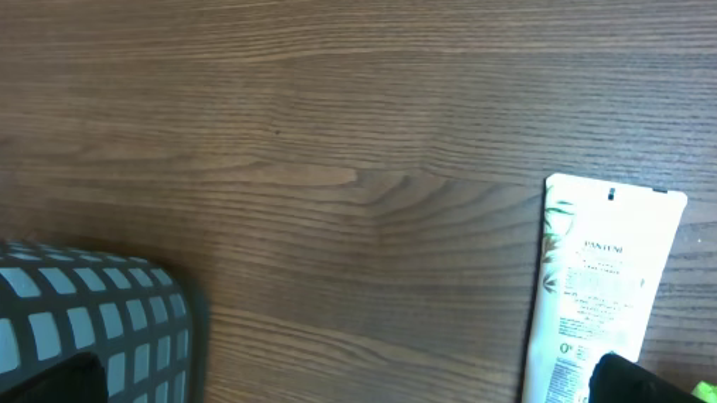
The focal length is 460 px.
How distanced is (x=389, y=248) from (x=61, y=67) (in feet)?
1.202

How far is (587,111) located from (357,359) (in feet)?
0.767

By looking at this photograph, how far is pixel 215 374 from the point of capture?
37.2 cm

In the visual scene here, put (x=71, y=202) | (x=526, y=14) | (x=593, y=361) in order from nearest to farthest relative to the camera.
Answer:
(x=593, y=361) < (x=526, y=14) < (x=71, y=202)

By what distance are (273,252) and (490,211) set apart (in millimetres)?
167

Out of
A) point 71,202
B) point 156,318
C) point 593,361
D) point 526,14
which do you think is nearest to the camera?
point 593,361

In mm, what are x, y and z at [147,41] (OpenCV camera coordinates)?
(-189, -143, 408)

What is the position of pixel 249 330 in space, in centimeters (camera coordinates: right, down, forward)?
(-8.8, 10.4, 36.5)

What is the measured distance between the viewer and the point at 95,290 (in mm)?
257

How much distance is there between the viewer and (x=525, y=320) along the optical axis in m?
0.307

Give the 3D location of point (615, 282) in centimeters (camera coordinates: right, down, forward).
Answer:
(15.3, 4.8, 27.5)

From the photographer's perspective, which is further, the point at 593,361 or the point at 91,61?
the point at 91,61

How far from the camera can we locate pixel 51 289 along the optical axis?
0.752 ft

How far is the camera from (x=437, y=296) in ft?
1.065

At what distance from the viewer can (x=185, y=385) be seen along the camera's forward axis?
1.081ft

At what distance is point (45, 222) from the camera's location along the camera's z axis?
0.434m

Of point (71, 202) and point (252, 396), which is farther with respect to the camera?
point (71, 202)

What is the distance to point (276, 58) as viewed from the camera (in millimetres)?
370

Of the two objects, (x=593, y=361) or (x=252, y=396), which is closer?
(x=593, y=361)

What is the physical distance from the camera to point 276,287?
0.360 meters

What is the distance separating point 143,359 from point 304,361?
0.397 feet

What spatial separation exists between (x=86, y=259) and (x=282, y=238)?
137mm

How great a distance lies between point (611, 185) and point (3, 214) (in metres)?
0.546
